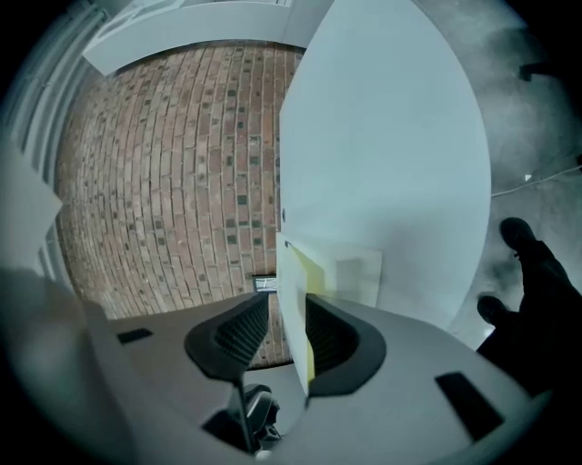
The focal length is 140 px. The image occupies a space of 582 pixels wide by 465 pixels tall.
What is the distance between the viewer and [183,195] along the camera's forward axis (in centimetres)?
51.8

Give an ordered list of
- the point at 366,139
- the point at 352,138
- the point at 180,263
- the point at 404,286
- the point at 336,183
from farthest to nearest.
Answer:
1. the point at 180,263
2. the point at 336,183
3. the point at 352,138
4. the point at 366,139
5. the point at 404,286

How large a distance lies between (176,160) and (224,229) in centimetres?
39.1

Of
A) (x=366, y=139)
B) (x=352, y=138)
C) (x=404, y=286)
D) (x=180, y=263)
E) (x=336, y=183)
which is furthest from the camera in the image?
(x=180, y=263)

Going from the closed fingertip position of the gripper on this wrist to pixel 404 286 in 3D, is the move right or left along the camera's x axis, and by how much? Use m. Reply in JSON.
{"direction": "right", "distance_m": 0.114}

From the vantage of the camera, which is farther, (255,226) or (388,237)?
(255,226)

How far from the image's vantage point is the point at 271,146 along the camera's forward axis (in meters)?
0.577

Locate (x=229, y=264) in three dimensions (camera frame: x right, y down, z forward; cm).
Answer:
(-28.5, 17.2, 62.4)

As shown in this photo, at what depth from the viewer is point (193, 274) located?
58.5cm

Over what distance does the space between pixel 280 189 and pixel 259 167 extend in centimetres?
13.8

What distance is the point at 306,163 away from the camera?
1.010ft

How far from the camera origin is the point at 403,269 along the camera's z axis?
4.07 inches

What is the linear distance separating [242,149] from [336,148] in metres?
0.509

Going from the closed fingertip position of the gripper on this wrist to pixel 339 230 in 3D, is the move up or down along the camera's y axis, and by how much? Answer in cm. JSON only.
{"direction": "up", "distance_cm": 5.1}

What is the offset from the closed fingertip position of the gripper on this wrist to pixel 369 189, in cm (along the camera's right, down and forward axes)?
(9.9, -9.8, 3.5)

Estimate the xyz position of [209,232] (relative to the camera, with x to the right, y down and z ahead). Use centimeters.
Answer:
(-35.9, 1.8, 57.7)

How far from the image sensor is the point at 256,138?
1.819ft

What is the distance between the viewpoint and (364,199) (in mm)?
151

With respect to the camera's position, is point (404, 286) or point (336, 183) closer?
point (404, 286)

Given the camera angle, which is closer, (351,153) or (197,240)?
(351,153)

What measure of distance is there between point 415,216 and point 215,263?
71.1 centimetres

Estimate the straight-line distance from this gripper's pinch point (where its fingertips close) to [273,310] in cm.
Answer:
75.3

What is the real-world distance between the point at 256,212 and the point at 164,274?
58.6cm

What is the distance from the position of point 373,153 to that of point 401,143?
0.119 ft

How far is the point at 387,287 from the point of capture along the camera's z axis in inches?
4.65

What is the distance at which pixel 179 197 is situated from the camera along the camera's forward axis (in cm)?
51.4

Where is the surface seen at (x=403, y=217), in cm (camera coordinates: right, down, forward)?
(10.4, -1.0, 10.4)
